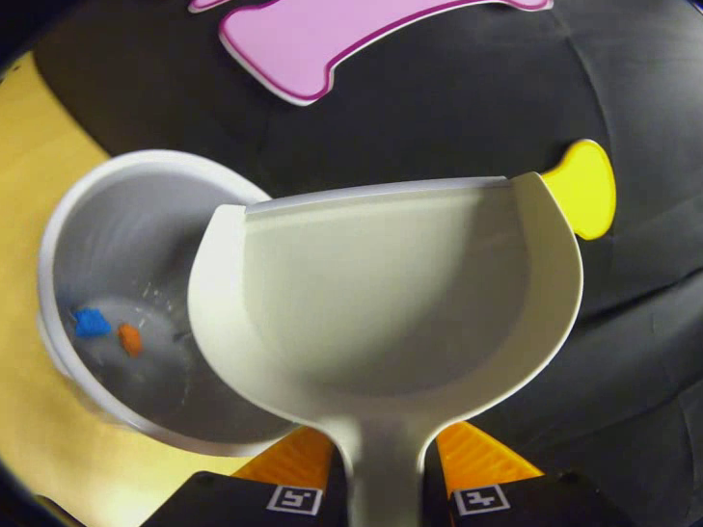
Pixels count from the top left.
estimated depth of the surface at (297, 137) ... 13.1 inches
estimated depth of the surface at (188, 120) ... 12.3 inches
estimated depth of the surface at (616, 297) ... 16.4 inches
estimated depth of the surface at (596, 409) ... 16.5 inches
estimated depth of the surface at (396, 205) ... 6.9 inches
